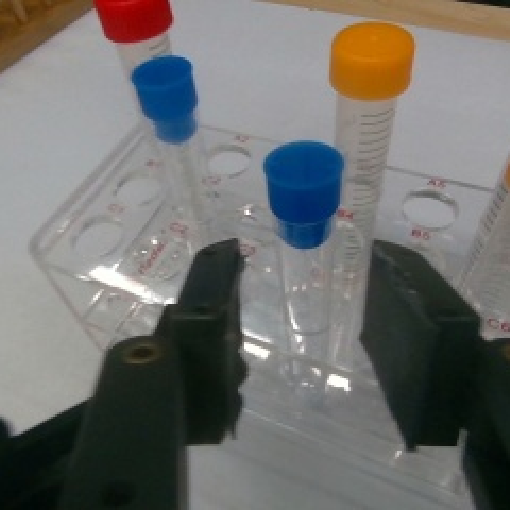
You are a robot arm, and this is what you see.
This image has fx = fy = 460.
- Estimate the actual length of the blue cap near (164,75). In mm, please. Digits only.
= 22
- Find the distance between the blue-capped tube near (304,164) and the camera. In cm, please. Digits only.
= 10
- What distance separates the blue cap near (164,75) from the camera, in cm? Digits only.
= 12
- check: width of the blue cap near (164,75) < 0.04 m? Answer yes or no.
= Yes.
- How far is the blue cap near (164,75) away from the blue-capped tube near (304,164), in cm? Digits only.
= 5
